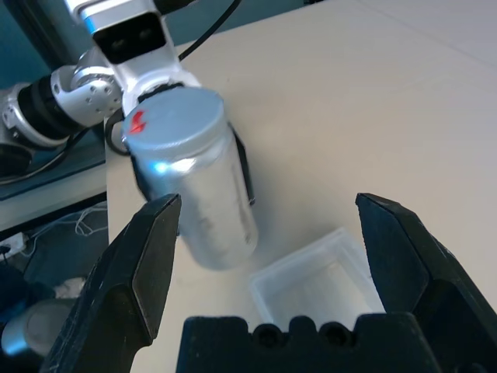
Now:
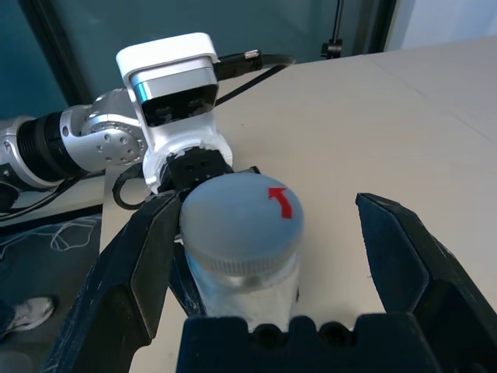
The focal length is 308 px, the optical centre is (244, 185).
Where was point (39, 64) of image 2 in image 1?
[34, 58]
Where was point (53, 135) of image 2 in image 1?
[47, 95]
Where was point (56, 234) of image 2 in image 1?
[79, 221]
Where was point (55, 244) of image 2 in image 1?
[79, 230]
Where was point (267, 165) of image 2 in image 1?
[257, 111]
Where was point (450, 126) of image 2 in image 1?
[436, 49]
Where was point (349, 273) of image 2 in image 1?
[338, 192]
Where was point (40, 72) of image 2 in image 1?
[37, 67]
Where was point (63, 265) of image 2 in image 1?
[90, 247]
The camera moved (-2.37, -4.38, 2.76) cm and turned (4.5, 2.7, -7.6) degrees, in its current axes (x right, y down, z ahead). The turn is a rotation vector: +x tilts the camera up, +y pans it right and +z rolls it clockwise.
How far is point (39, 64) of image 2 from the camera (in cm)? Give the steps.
Same point in image 1: (34, 58)
Lens distortion: small
Without the rotation = (34, 58) rotated by (-4.5, -2.7, 7.6) degrees = (37, 55)
Disparity in y = 55 - 64 = -9 px, too small to triangulate
Estimated depth ≈ 104.8 cm
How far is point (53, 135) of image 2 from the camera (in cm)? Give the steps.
Same point in image 1: (47, 95)
Lens distortion: small
Without the rotation = (47, 95) rotated by (-4.5, -2.7, 7.6) degrees = (43, 92)
Disparity in y = 92 - 135 = -43 px
Pixels from centre = 92 - 185 = -93 px
Depth = (focal length * move down - pixels from centre * move ahead) / disparity = (308 * (-4.38) - (-93) * 2.76) / (-43) = (-1349.04 - (-256.68)) / (-43) = -1092.36 / (-43) = 25.4 cm
